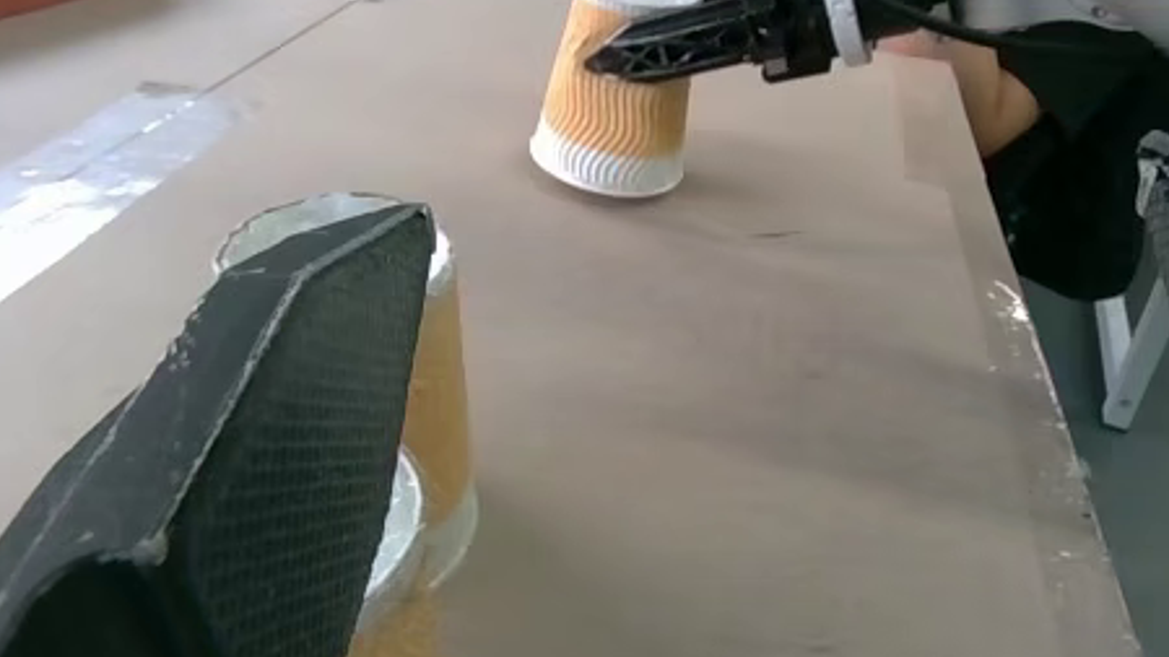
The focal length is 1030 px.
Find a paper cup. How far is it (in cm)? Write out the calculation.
Location: (611, 133)
Edges: (553, 70), (688, 97)
Apparent size = sqrt((688 - 553)^2 + (97 - 70)^2) = 138 px
Physical size: about 5.9 cm
Distance = focal length * physical size / apparent size = 1030 * 5.9 / 138 = 44.0 cm
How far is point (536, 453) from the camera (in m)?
0.303
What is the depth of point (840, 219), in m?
0.472
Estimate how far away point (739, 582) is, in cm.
27.1
